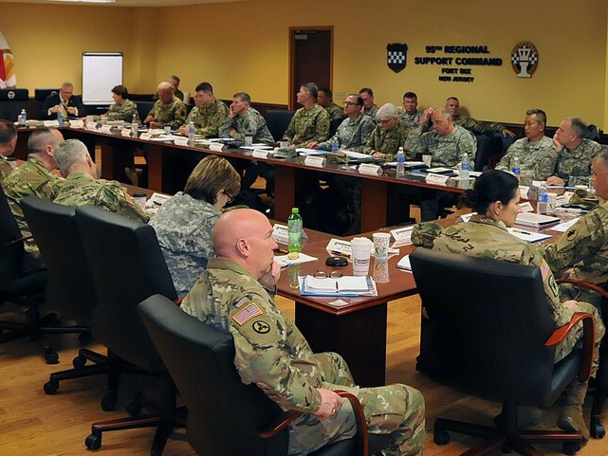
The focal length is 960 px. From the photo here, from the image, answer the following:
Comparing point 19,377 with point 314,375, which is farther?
point 19,377

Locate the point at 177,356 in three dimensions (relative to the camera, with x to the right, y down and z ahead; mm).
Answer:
(-342, 349, 2611)

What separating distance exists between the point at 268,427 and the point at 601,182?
2.27 m

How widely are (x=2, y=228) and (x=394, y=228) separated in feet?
6.44

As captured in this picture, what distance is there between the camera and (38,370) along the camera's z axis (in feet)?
15.8

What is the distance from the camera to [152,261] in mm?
3552

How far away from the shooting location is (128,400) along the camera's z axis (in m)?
4.39

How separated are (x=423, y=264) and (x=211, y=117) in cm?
761

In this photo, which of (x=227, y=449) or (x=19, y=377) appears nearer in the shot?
(x=227, y=449)

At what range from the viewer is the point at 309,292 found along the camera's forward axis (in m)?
3.66

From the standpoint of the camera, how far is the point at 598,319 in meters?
3.81

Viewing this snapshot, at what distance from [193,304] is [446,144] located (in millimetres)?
5730

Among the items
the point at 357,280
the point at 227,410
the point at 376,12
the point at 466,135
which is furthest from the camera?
the point at 376,12

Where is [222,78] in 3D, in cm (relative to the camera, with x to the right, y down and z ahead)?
(-129, -238, 1530)

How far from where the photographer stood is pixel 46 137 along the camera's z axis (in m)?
5.24

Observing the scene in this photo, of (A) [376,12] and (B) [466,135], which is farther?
(A) [376,12]

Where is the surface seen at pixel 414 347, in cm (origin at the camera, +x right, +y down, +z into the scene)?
(60, 65, 520)

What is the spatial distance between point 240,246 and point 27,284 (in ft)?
7.72

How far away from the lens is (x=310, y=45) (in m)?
13.6

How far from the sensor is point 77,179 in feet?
14.9

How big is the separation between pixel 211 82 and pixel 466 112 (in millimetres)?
5421

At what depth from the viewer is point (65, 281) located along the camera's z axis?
4166mm

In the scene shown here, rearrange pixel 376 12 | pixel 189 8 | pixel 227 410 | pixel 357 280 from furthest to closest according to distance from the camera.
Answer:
pixel 189 8
pixel 376 12
pixel 357 280
pixel 227 410
